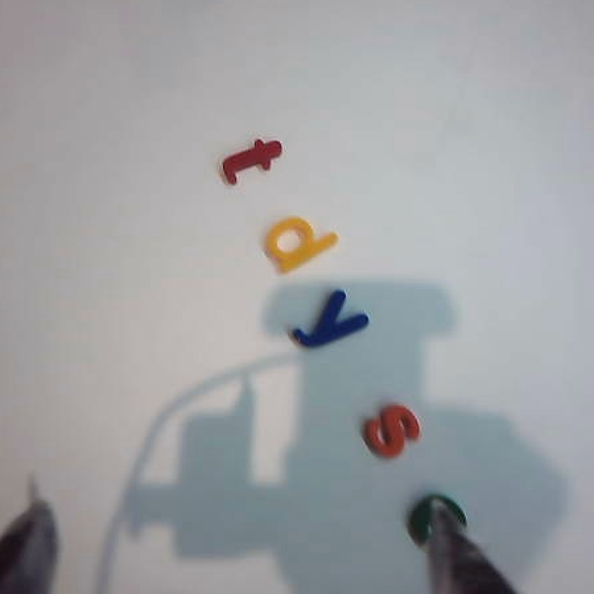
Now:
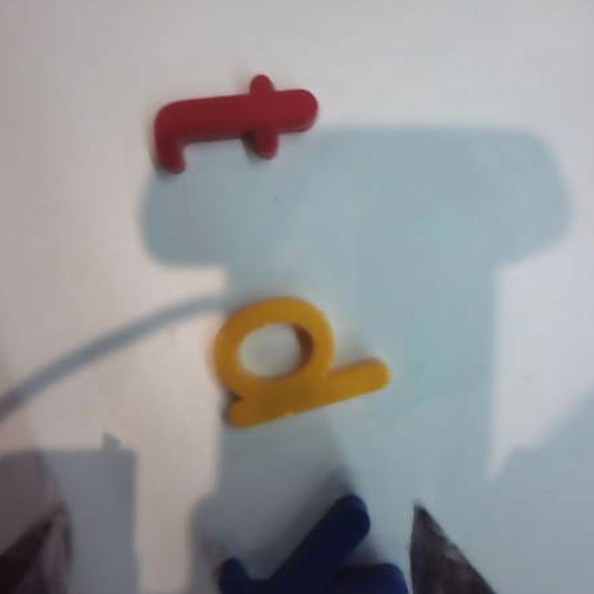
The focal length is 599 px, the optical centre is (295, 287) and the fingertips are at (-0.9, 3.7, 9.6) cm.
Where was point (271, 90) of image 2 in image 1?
[262, 144]
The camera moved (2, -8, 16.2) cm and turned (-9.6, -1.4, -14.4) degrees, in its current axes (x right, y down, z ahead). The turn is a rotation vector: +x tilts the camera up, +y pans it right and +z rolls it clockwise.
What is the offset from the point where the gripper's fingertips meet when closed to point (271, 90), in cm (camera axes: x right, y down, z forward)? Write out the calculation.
Same point in image 1: (262, 144)
Lens distortion: small
Corrected for the turn = (262, 144) rotated by (9.6, 1.4, 14.4) degrees = (327, 31)
Shift in y = 31 - 90 = -59 px
Pixels from centre = 31 - 287 = -256 px
Depth = (focal length * move down - pixels from centre * move ahead) / shift = (599 * (-8) - (-256) * 16.2) / (-59) = (-4792 - (-4147.2)) / (-59) = -644.8 / (-59) = 10.9 cm
Right of the camera = (x - centre x) * depth / focal length = (271 - 295) * 10.9 / 599 = -0.4 cm
Down from the camera = (y - centre y) * depth / focal length = (90 - 287) * 10.9 / 599 = -3.6 cm
Offset = (right, down, depth) - fingertips = (-0.4, -3.6, 10.9) - (-0.9, 3.7, 9.6) = (0.5, -7.3, 1.3) cm
If I closed now, would that point be between the fingertips? no
